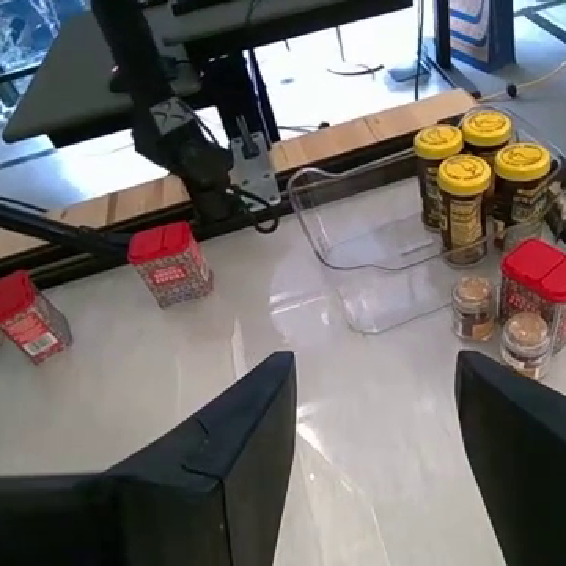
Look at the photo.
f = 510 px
Query: Not the length, the width: how wide is the red square-topped box at column 164, row 252?
Result: 3 inches.
Query: How long is the small brown-lidded jar at column 472, row 290 physically?
Result: 2 inches.
Query: Verify: width of the small brown-lidded jar at column 472, row 290 > 2 inches?
Result: No.
Query: In terms of distance to the camera, which is greater: the red square-topped box at column 164, row 252 or the small brown-lidded jar at column 472, row 290?
Result: The red square-topped box.
